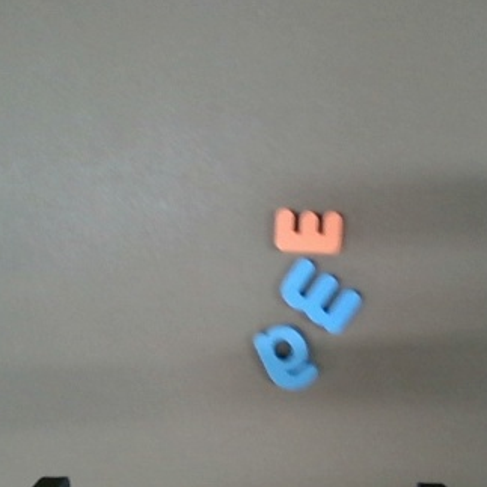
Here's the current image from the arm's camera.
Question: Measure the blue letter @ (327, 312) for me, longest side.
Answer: 0.039 meters end to end.

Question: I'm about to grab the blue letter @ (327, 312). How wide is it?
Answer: Approximately 0.023 meters.

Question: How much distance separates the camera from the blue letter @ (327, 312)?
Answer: The depth is 0.296 meters.

